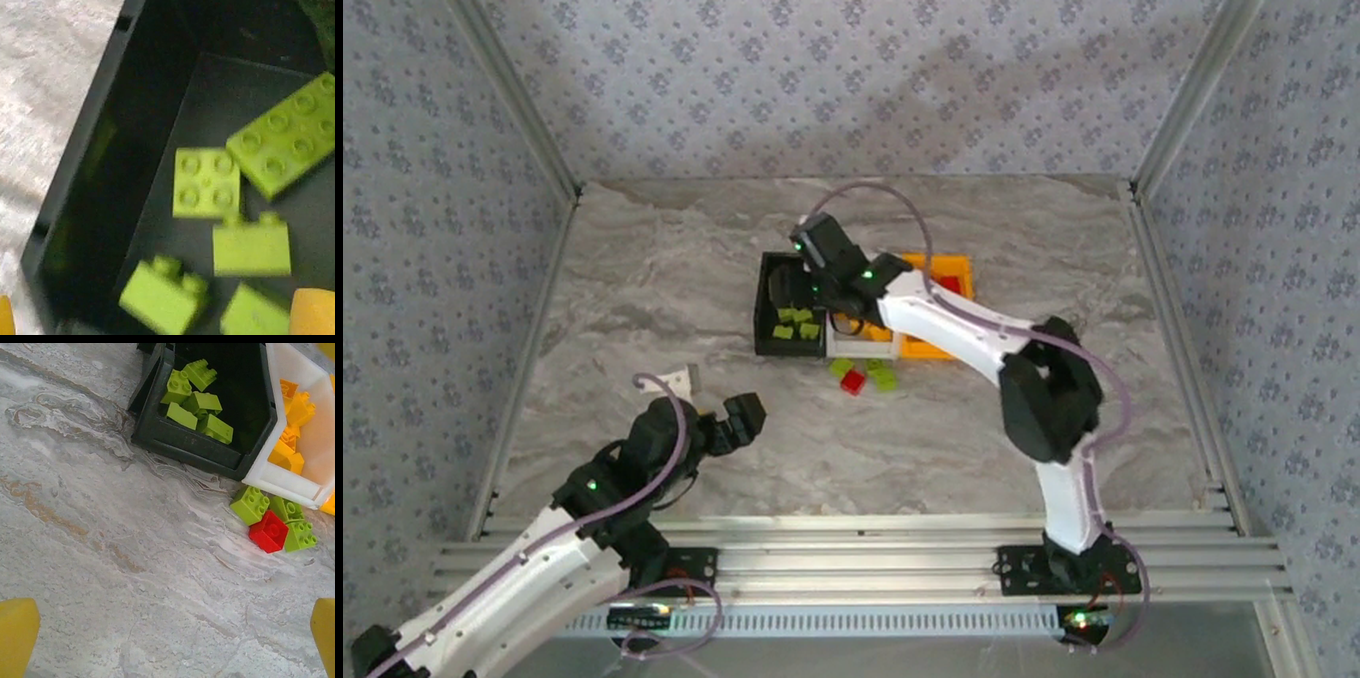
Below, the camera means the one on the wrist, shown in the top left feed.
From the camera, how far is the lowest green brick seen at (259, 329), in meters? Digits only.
0.194
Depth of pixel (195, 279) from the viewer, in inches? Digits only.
8.4
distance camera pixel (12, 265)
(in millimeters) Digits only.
272
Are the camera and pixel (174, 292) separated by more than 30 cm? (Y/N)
N
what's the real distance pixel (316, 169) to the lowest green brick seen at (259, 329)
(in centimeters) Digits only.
8.1
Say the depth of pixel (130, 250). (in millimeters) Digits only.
248
